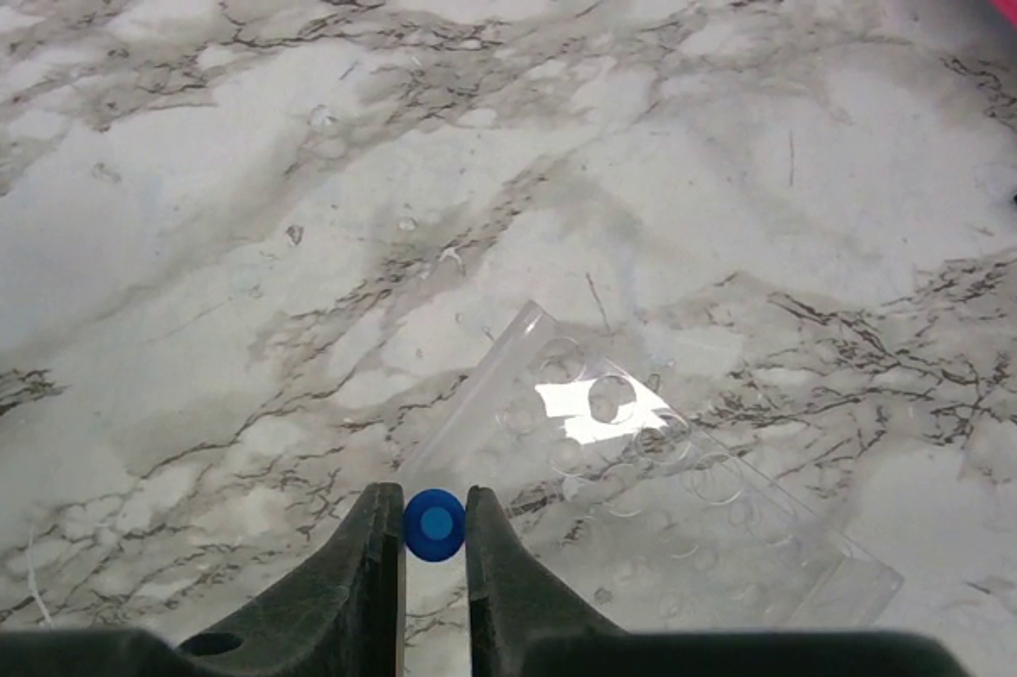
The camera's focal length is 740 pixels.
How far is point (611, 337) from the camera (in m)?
0.25
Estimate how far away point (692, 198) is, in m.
0.25
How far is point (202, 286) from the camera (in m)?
0.27
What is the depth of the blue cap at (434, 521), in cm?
13.4
